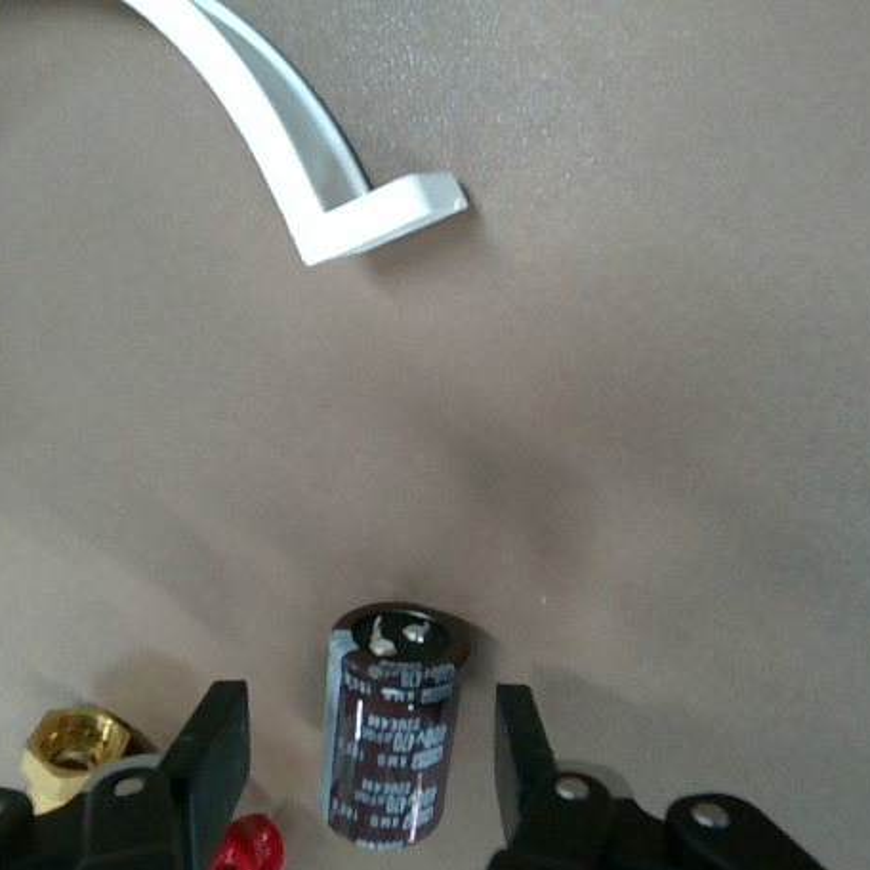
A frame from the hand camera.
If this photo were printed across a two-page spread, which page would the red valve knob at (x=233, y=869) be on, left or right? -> left
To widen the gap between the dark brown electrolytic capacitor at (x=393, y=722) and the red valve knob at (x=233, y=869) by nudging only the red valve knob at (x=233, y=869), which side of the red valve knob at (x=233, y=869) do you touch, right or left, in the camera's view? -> right
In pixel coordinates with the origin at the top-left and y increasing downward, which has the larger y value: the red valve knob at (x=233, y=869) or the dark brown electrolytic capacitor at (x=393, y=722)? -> the red valve knob
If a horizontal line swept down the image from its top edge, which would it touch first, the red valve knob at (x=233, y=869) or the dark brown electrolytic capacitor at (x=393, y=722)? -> the dark brown electrolytic capacitor
